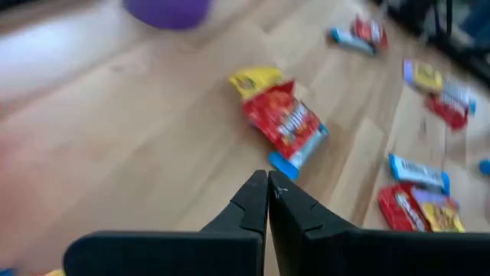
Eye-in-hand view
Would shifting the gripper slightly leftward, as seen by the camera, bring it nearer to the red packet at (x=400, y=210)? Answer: no
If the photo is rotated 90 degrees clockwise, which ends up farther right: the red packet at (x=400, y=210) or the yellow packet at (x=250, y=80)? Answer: the yellow packet
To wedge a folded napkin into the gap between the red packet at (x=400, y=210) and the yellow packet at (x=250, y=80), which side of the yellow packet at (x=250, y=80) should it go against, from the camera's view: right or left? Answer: right
